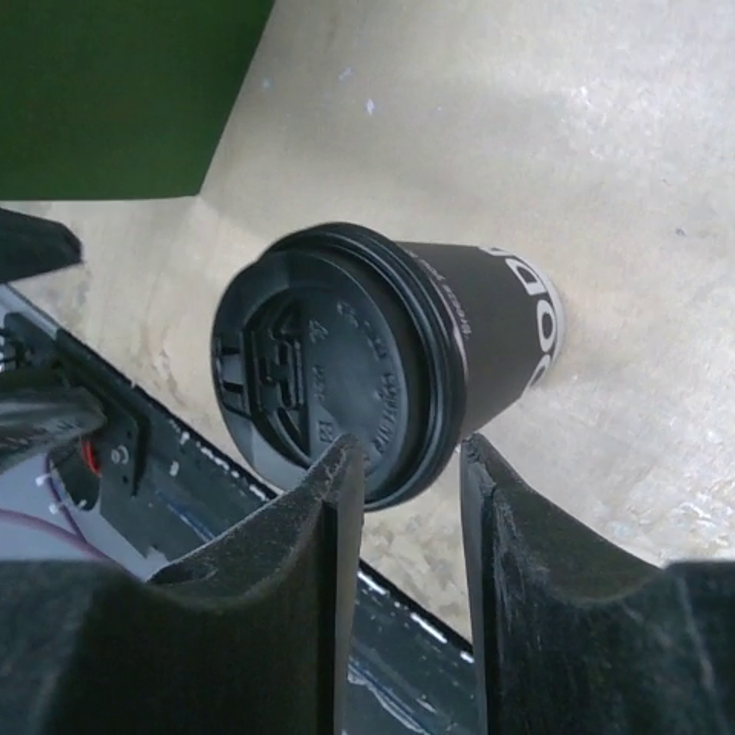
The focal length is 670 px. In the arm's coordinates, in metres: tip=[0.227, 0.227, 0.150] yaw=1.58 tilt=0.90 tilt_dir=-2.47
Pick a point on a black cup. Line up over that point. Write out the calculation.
Black cup: pixel (385, 337)
Where the gripper would land: (635, 352)
Offset right in the image ≈ -0.026 m
Offset up in the image ≈ 0.019 m
Image right, in the arm's axes = (cos(yaw), sin(yaw)) = (cos(1.58), sin(1.58)) = (-0.009, 1.000)
Image up, in the arm's axes = (-sin(yaw), cos(yaw)) = (-1.000, -0.009)
Move = offset right * image right + offset up * image up = -0.026 * (-0.009, 1.000) + 0.019 * (-1.000, -0.009) = (-0.019, -0.026) m
New position = tip + move = (0.227, 0.227) + (-0.019, -0.026) = (0.208, 0.201) m
Length of the move = sqrt((-0.019)^2 + (-0.026)^2) = 0.032 m
Lined up before the move (within 0.02 m)? 0.032 >= 0.02, so no
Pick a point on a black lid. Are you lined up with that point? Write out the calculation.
Black lid: pixel (317, 351)
Where the gripper would land: (635, 352)
Offset right in the image ≈ -0.052 m
Offset up in the image ≈ 0.012 m
Image right, in the arm's axes = (cos(yaw), sin(yaw)) = (cos(1.58), sin(1.58)) = (-0.009, 1.000)
Image up, in the arm's axes = (-sin(yaw), cos(yaw)) = (-1.000, -0.009)
Move = offset right * image right + offset up * image up = -0.052 * (-0.009, 1.000) + 0.012 * (-1.000, -0.009) = (-0.012, -0.052) m
New position = tip + move = (0.227, 0.227) + (-0.012, -0.052) = (0.215, 0.175) m
Length of the move = sqrt((-0.012)^2 + (-0.052)^2) = 0.053 m
Lined up (within 0.02 m)? 0.053 >= 0.02, so no
